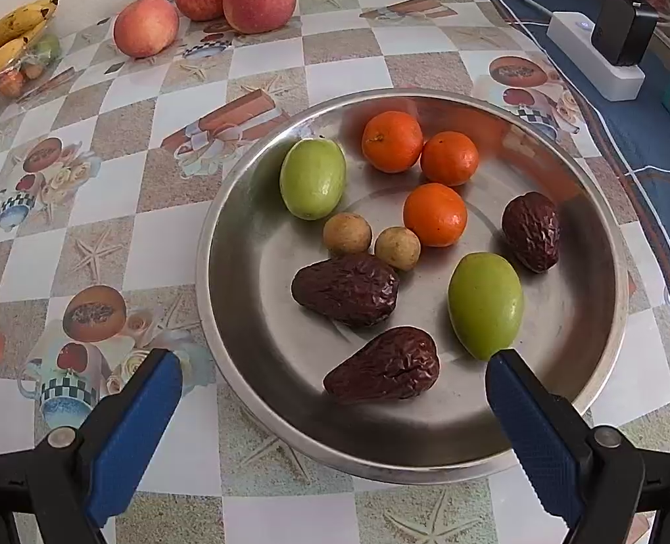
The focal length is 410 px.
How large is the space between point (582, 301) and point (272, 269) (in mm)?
180

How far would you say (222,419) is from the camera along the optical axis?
7.72 inches

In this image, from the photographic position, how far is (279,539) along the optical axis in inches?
6.51

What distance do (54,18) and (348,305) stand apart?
0.603 metres

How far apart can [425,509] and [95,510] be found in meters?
0.159

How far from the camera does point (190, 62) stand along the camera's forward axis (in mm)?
330

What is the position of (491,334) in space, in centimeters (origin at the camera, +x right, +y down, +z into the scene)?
(7.3, 3.0, 17.9)

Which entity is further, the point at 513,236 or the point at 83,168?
the point at 83,168

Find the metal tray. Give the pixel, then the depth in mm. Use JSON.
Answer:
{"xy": [582, 336], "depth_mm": 186}

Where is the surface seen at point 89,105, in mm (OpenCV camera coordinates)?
(-245, -161, 321)

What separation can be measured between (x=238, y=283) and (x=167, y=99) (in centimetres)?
19.9

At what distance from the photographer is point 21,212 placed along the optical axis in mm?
276

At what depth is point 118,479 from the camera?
0.227 feet

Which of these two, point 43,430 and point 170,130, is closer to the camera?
point 43,430

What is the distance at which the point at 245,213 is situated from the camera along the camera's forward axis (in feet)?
0.753

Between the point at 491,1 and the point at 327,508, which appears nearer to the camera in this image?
the point at 327,508

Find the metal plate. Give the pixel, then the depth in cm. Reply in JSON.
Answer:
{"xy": [582, 382], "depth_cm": 16.0}

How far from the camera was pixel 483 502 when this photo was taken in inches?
6.55

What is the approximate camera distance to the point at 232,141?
0.280 metres
